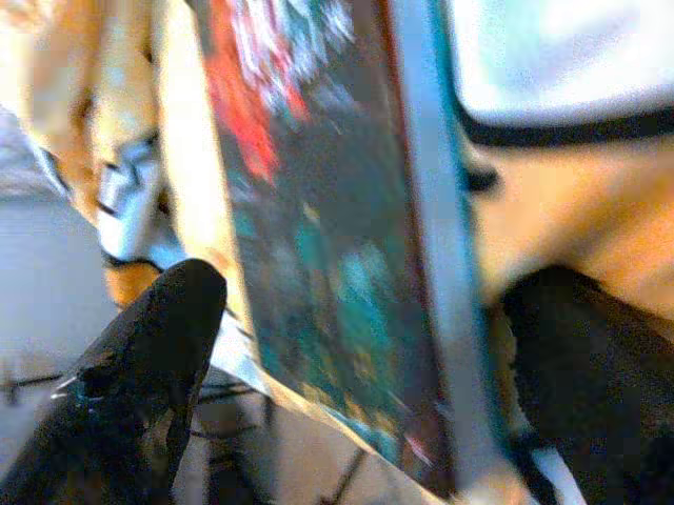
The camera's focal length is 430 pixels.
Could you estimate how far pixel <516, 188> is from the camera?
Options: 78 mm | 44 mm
78 mm
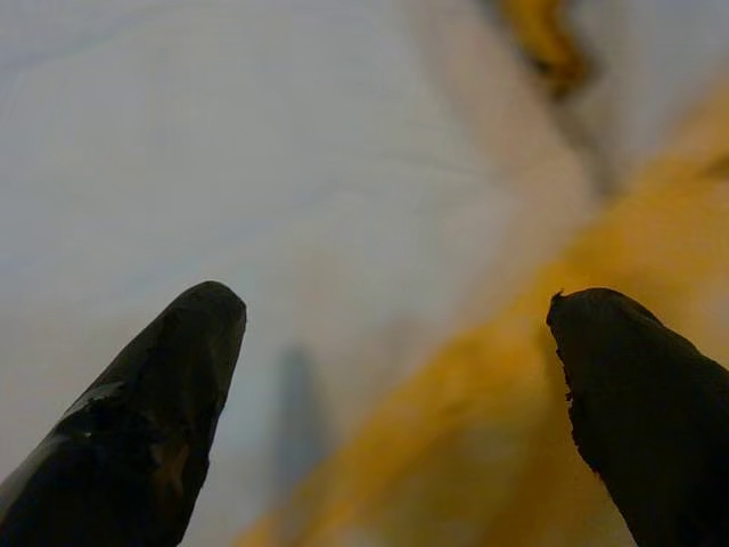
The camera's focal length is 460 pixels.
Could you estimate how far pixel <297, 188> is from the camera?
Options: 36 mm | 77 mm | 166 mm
166 mm
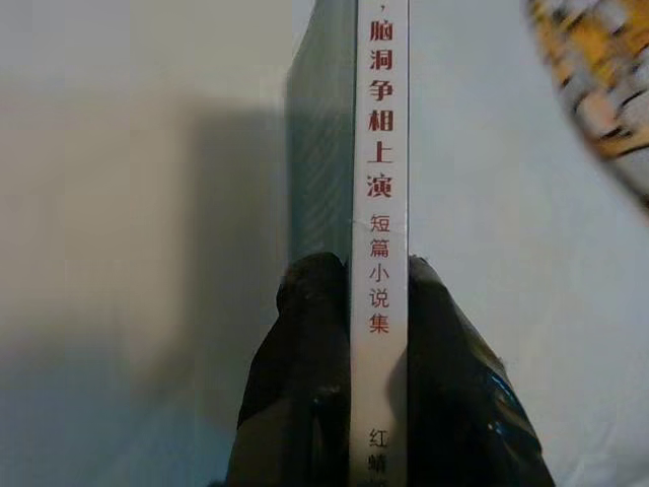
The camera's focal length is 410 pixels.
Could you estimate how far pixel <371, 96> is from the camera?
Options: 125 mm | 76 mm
76 mm
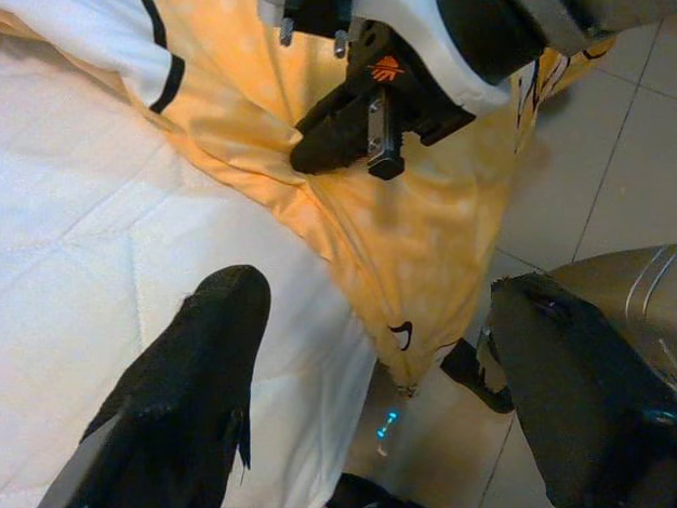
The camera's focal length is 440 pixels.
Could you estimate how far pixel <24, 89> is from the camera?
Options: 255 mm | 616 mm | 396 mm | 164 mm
255 mm
